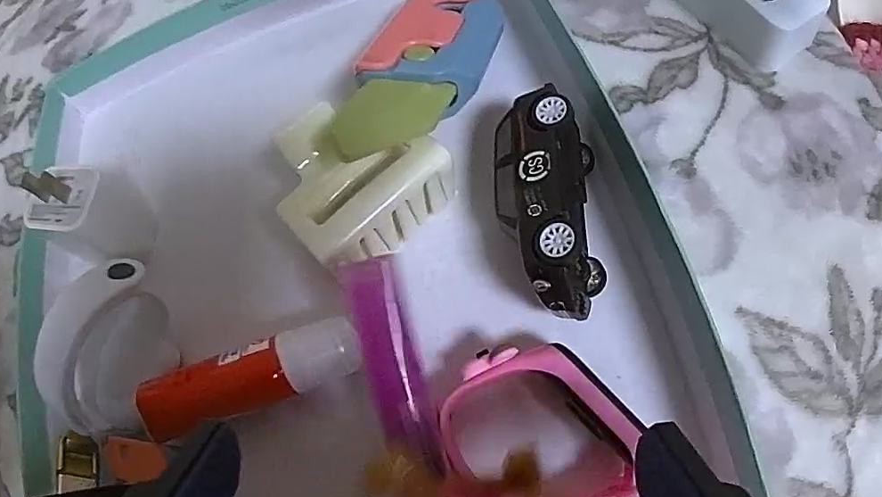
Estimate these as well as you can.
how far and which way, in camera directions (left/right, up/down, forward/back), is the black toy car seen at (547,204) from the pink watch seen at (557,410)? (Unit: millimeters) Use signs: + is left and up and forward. [+6, +61, -10]
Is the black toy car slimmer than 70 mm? yes
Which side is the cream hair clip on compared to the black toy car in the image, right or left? left
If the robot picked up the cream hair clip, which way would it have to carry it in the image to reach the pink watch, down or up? down
